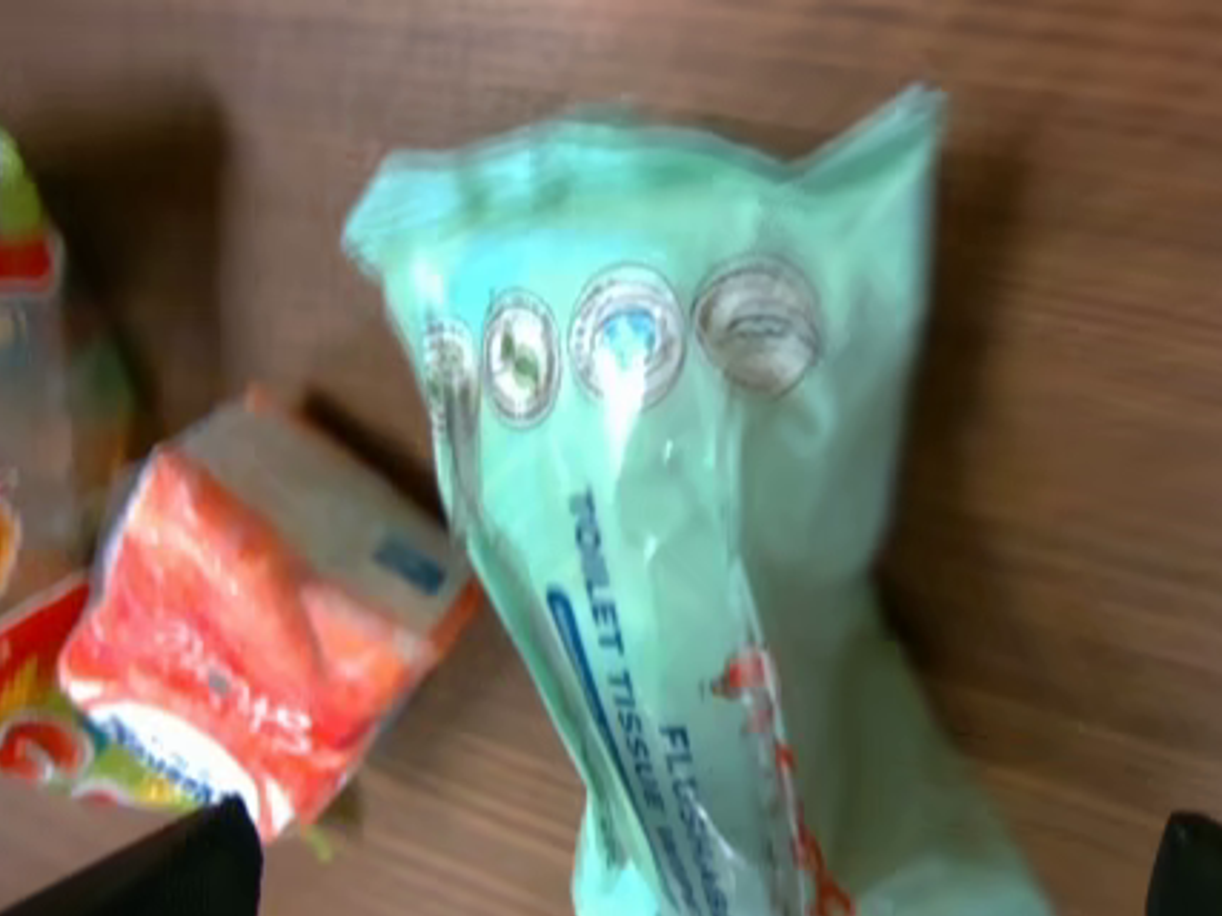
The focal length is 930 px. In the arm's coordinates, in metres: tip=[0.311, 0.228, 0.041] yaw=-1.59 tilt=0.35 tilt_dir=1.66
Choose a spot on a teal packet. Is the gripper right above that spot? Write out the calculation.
Teal packet: pixel (659, 287)
Going straight down, the gripper lands at: (742, 769)
Error right in the picture ~ -0.014 m
Error up in the picture ~ 0.052 m
Picture right, in the arm's axes = (cos(yaw), sin(yaw)) = (cos(-1.59), sin(-1.59)) = (-0.019, -1.000)
Picture up, in the arm's axes = (-sin(yaw), cos(yaw)) = (1.000, -0.019)
Move = error right * picture right + error up * picture up = -0.014 * (-0.019, -1.000) + 0.052 * (1.000, -0.019) = (0.052, 0.013) m
New position = tip + move = (0.311, 0.228) + (0.052, 0.013) = (0.363, 0.241) m
Distance to move = sqrt(0.052**2 + 0.013**2) = 0.054 m
Lined up (within 0.02 m)? 0.054 >= 0.02, so no
